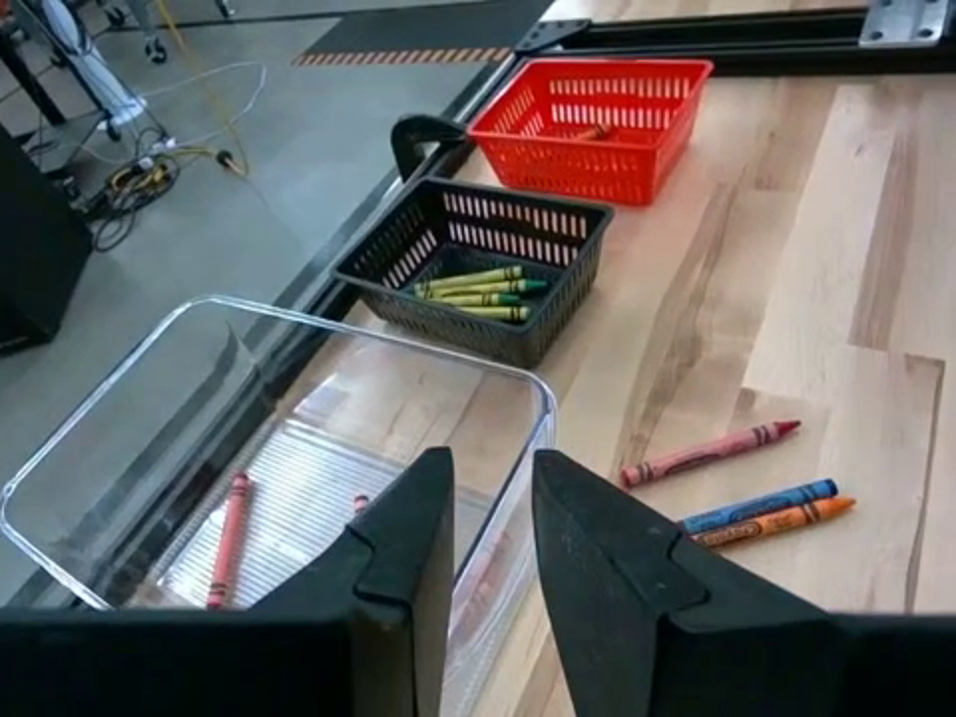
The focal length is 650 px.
fingertips to the orange crayon at [817, 510]:
right by 16 centimetres, then down by 11 centimetres, then forward by 15 centimetres
the red crayon at [763, 435] left or right of hand:
right
the red crayon at [763, 435] camera range:
32 centimetres
